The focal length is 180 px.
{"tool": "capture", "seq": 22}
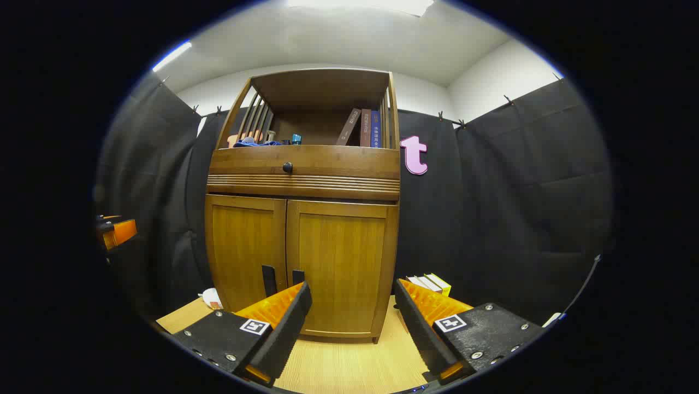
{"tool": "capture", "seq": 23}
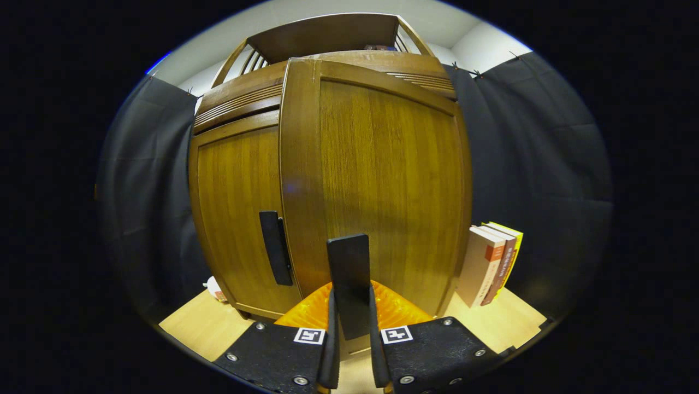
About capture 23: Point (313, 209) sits 145 millimetres from the camera.
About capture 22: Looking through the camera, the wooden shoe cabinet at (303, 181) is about 430 millimetres away.
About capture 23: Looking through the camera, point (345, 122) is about 157 millimetres away.
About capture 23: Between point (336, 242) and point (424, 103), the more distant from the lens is point (424, 103).
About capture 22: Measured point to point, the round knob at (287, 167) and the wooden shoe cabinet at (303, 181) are 57 millimetres apart.
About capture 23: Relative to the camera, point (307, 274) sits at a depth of 145 millimetres.
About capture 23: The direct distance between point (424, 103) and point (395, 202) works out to 159 millimetres.
